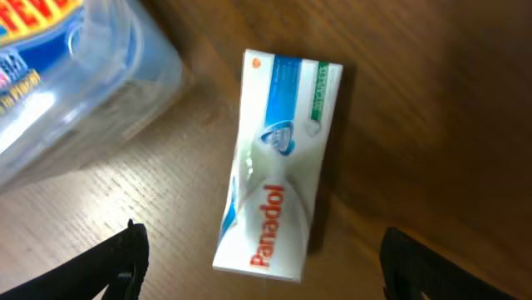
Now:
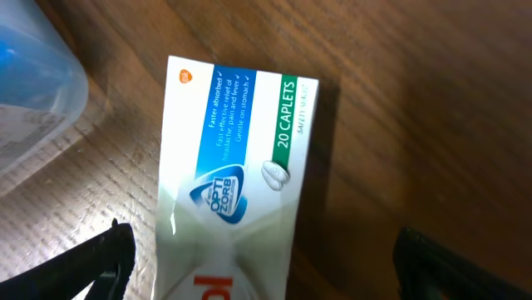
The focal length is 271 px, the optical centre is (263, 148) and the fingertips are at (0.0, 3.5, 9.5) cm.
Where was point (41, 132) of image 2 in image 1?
[159, 98]
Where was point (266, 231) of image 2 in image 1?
[305, 160]
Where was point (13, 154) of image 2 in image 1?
[141, 112]
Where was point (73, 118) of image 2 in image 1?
[173, 89]
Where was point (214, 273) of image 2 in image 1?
[274, 183]
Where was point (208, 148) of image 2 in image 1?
[271, 110]
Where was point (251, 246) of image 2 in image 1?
[296, 169]
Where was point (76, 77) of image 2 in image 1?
[175, 61]
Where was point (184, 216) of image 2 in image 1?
[257, 150]
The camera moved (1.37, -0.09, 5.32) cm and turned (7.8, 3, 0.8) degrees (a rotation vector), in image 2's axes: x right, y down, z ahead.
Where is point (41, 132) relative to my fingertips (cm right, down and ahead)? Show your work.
In image 1: (159, 98)
Lens distortion: small
Corrected for the turn = (159, 98) rotated by (-7.8, -3, -0.8) degrees = (144, 136)
Disparity in x = 144 - 41 = 103 px
Pixels from centre = 144 - 263 = -119 px
Depth = (focal length · move right - pixels from centre · move ahead) / disparity = (271 · 1.37 - (-119) · 5.32) / 103 = (371.27 - (-633.08)) / 103 = 1004.35 / 103 = 9.8 cm
Right of the camera = (x - centre x) · depth / focal length = (41 - 263) · 9.8 / 271 = -8.0 cm
Down from the camera = (y - centre y) · depth / focal length = (132 - 148) · 9.8 / 271 = -0.6 cm
From the fingertips = (right, down, depth) - fingertips = (-8.0, -0.6, 9.8) - (0.0, 3.5, 9.5) = (-8.0, -4.1, 0.3) cm
Between the fingers? no
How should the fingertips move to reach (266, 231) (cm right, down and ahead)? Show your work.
In image 1: (305, 160)
Lens distortion: small
Corrected for the turn = (305, 160) rotated by (-7.8, -3, -0.8) degrees = (292, 197)
Disparity in y = 197 - 231 = -34 px
Pixels from centre = 197 - 148 = 49 px
Depth = (focal length · move down - pixels from centre · move ahead) / disparity = (271 · (-0.09) - 49 · 5.32) / (-34) = (-24.39 - 260.68) / (-34) = -285.07 / (-34) = 8.4 cm
Right of the camera = (x - centre x) · depth / focal length = (266 - 263) · 8.4 / 271 = 0.1 cm
Down from the camera = (y - centre y) · depth / focal length = (231 - 148) · 8.4 / 271 = 2.6 cm
From the fingertips = (right, down, depth) - fingertips = (0.1, 2.6, 8.4) - (0.0, 3.5, 9.5) = (0.1, -0.9, -1.1) cm
Between the fingers? maybe
